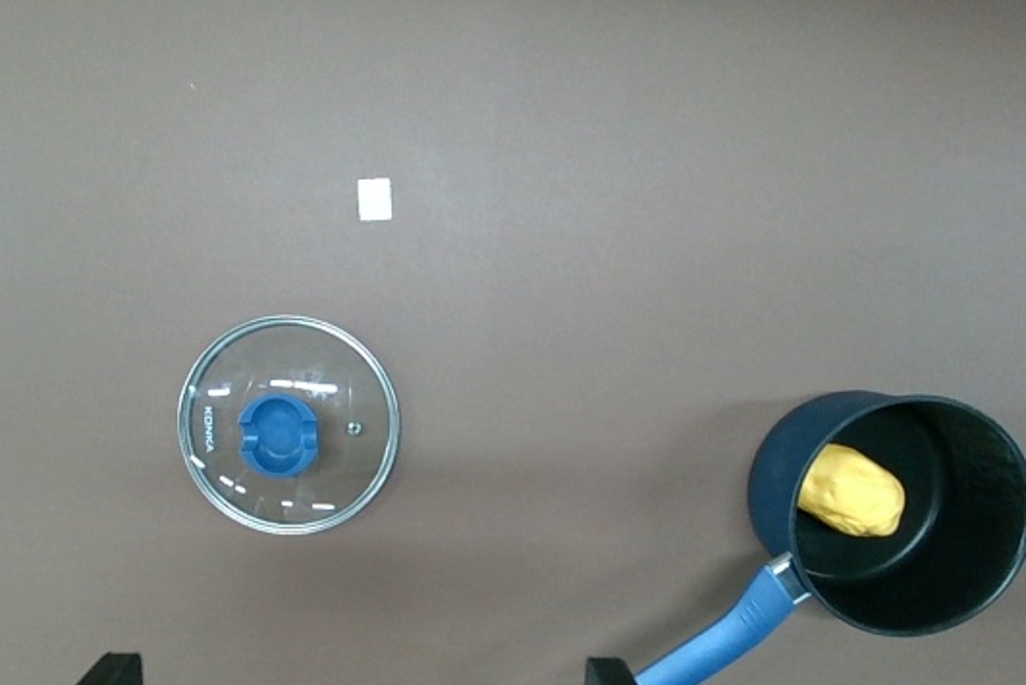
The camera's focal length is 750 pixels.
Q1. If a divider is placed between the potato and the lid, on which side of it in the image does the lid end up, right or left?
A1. left

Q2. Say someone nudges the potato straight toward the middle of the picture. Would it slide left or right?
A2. left

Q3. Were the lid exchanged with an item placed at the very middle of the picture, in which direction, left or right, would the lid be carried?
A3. right

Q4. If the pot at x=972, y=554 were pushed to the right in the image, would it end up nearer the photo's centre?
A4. no

